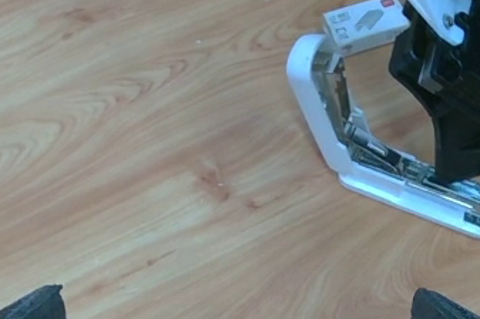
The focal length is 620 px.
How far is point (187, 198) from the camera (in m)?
0.413
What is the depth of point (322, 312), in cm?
37.8
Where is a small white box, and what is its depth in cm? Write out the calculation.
Pixel: (362, 24)
Edges: (361, 3), (374, 47)
Span in the image = sqrt((374 - 361)**2 + (47 - 3)**2) = 46 px
Physical span ~ 3.3 cm
Distance = focal length * physical span / span in the image = 620 * 3.3 / 46 = 44.5 cm
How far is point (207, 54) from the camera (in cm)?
45.4
